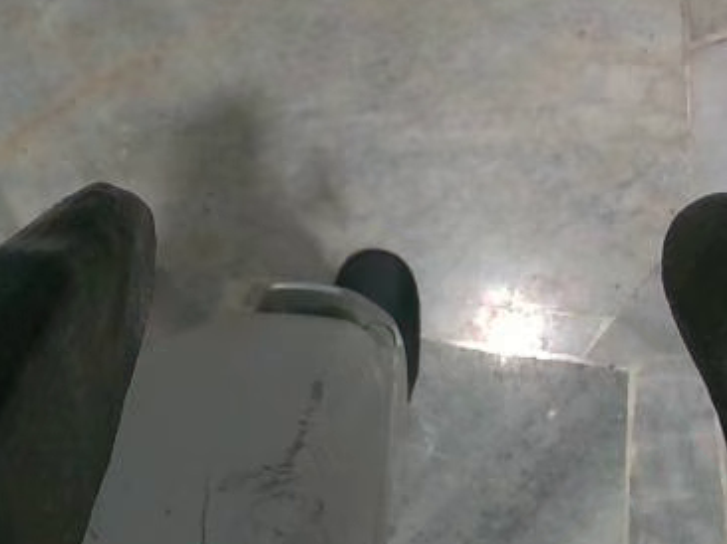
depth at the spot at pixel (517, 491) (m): 0.63
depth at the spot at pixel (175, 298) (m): 0.65
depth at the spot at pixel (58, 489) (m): 0.07
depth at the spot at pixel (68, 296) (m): 0.07
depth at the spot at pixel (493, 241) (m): 0.64
